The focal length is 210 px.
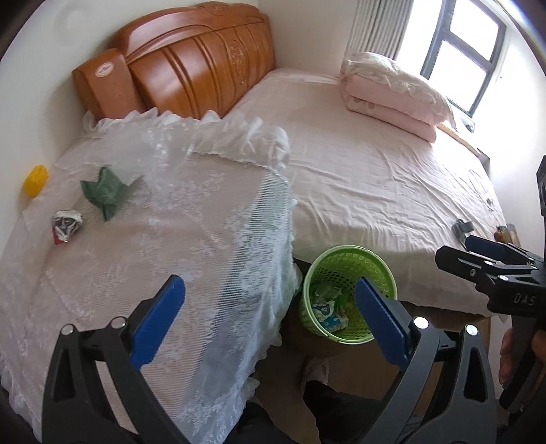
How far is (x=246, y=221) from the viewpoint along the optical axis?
245mm

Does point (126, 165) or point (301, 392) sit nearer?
point (126, 165)

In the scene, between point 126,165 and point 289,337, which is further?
point 289,337

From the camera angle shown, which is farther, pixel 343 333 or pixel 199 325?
pixel 343 333

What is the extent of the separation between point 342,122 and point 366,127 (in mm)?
142

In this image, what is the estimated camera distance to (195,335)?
17.3 centimetres

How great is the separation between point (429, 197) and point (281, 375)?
1052 millimetres

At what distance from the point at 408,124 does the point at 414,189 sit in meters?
0.546

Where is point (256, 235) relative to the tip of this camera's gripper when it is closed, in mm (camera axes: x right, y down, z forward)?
(-15, -20, 115)

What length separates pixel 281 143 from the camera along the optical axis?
0.311m

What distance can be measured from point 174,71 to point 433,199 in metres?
1.142

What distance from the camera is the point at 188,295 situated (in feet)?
0.634

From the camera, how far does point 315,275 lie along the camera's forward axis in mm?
643

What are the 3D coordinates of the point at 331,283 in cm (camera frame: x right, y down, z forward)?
(22.6, 22.2, 72.2)

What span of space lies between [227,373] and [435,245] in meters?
0.766

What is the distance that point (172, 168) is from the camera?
0.773 ft

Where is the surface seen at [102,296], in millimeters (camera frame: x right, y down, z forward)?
(-198, 88, 180)

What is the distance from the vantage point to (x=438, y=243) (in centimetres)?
59.5

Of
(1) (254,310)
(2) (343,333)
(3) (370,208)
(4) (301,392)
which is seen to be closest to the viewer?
(1) (254,310)

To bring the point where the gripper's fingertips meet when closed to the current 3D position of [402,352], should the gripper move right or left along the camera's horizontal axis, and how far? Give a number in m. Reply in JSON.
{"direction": "right", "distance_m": 0.052}

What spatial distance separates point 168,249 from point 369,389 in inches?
45.63

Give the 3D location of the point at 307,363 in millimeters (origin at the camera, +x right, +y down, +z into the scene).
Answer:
(179, 661, 810)

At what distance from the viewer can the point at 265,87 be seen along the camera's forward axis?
1114 millimetres

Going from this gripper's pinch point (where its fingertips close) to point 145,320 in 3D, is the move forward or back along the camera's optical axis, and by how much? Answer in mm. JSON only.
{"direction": "back", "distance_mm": 61}

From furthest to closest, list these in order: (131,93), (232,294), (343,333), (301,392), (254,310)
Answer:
(301,392) → (343,333) → (131,93) → (254,310) → (232,294)

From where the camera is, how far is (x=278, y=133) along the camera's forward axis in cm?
32.1

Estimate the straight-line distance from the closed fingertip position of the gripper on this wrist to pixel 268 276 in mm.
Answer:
118
